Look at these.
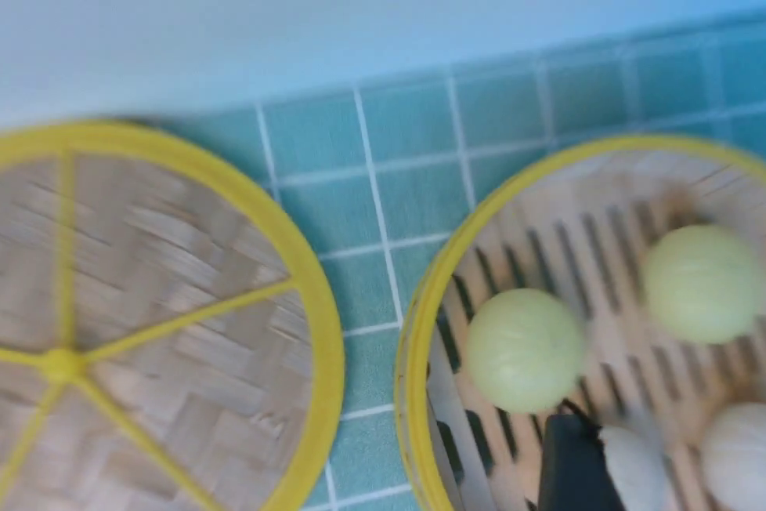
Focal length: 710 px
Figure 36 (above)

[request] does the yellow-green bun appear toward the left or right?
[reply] right
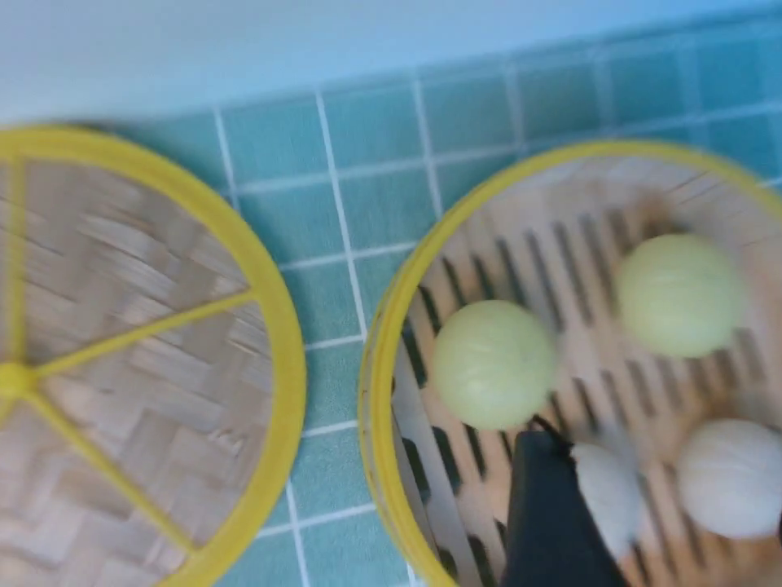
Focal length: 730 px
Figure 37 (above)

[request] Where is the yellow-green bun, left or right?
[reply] right
